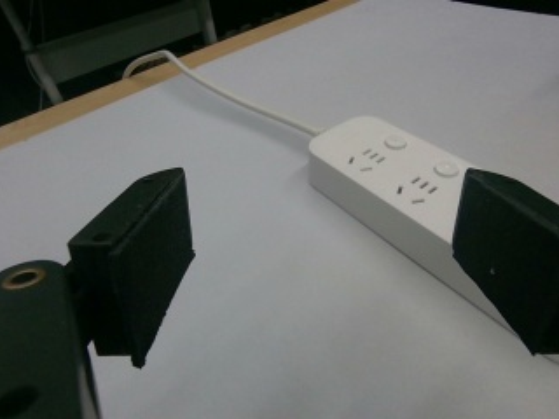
What depth does the camera see the spot at pixel (290, 383) at? A rough figure will do. Answer: 0.18 meters
Depth of the spot at pixel (472, 262) from the viewer? A rough figure will do. Answer: 0.10 meters
I want the one farther from the camera, the spot at pixel (411, 89) or the spot at pixel (348, 353). Answer: the spot at pixel (411, 89)
